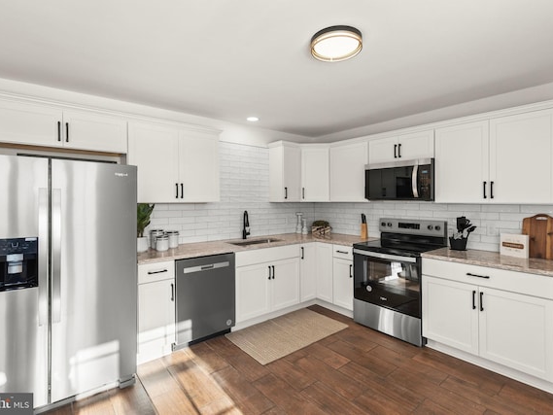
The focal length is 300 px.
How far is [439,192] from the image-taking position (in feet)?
10.4

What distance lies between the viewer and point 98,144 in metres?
2.75

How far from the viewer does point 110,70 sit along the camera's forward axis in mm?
2373

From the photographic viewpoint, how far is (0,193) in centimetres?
196

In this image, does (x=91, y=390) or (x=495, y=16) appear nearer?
(x=495, y=16)

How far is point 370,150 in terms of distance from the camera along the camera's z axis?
3787 mm

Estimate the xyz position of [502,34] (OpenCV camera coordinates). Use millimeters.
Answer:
(1432, -1094, 1874)

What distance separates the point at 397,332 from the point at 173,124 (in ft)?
10.8

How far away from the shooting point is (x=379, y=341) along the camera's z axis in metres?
3.13

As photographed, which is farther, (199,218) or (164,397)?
(199,218)

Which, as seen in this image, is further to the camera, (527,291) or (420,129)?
(420,129)

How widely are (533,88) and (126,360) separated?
14.2 ft

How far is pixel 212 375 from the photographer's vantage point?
8.39 ft

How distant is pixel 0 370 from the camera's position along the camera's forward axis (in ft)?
6.50

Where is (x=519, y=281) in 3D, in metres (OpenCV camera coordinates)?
(1.96, 0.59, 2.39)

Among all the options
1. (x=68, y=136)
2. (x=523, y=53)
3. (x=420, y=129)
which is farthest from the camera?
(x=420, y=129)

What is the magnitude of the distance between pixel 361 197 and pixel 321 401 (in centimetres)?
246

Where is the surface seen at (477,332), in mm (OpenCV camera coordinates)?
(1781, 1109, 2624)

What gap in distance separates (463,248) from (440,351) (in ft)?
3.46

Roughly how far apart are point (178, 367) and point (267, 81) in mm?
2685

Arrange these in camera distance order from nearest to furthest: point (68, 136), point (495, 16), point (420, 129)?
1. point (495, 16)
2. point (68, 136)
3. point (420, 129)

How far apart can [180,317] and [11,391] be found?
1.25 m

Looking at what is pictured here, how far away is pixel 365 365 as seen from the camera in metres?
2.68
